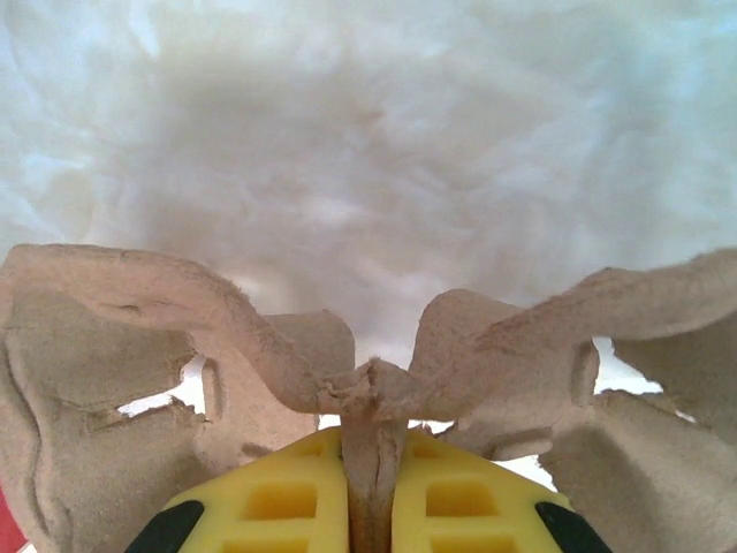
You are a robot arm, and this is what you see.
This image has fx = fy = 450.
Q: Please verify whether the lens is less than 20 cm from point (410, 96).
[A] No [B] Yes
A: B
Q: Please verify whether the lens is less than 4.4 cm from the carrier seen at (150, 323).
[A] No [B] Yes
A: A
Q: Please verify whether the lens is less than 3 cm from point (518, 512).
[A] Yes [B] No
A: B
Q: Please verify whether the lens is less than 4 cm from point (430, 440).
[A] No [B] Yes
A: A
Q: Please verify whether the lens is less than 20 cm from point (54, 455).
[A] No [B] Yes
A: B
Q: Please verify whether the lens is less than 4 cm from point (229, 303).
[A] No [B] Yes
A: A
